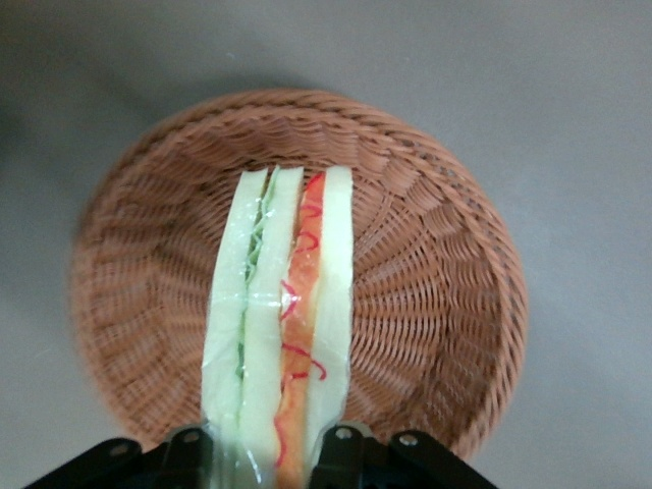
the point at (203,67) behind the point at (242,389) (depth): 150 mm.
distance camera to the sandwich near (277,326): 122 mm.
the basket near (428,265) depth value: 274 mm.
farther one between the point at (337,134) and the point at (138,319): The point at (138,319).
